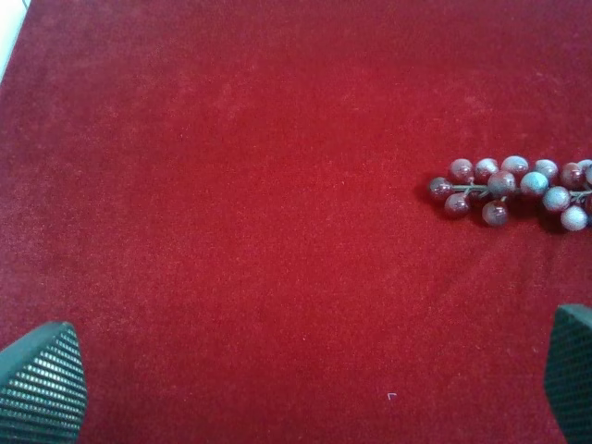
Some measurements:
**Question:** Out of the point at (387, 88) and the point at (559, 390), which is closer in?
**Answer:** The point at (559, 390)

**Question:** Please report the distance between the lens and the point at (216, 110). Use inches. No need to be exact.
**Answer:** Approx. 20in

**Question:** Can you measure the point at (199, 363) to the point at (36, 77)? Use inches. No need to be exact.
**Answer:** Approx. 13in

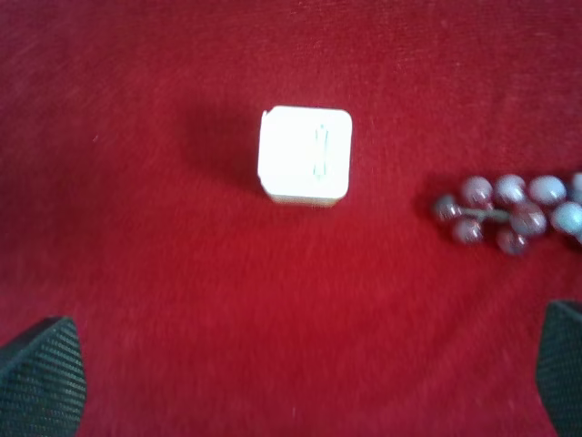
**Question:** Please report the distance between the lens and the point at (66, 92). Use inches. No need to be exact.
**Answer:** Approx. 14in

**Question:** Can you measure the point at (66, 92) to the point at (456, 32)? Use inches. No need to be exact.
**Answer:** Approx. 10in

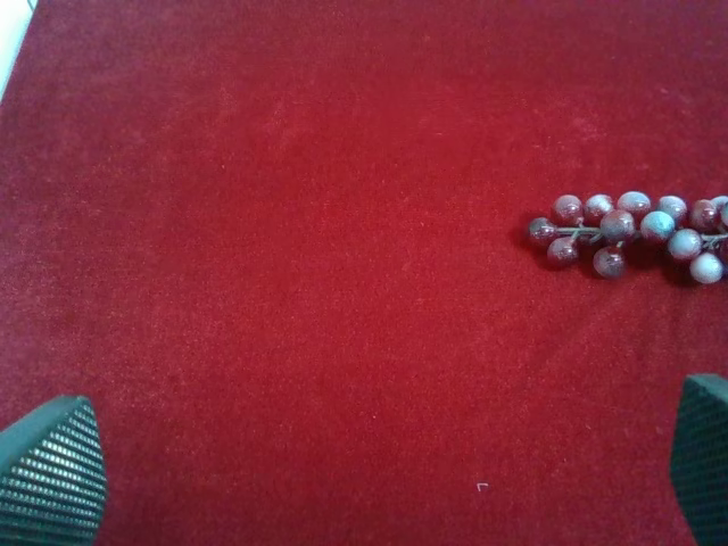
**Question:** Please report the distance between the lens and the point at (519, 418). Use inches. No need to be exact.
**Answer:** Approx. 15in

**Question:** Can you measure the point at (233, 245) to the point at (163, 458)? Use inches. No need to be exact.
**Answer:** Approx. 6in

